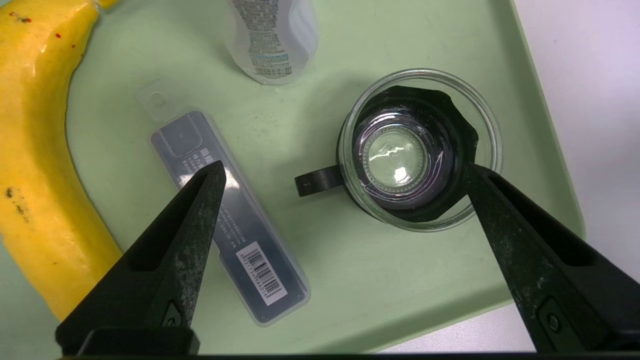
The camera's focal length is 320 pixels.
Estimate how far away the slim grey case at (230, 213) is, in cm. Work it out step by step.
Actual size ≈ 12.2 cm
Opposite edges: (175, 119), (287, 311)
Size in the image = sqrt((287 - 175)^2 + (311 - 119)^2) = 222 px
Depth = focal length * actual size / size in the image = 320 * 12.2 / 222 = 17.6 cm
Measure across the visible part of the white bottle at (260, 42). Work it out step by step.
Actual size ≈ 4.4 cm
Opposite edges: (228, 42), (317, 42)
Size in the image = 317 - 228 = 89 px
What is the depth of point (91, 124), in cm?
18.7
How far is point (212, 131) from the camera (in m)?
0.178
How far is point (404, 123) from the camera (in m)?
0.188
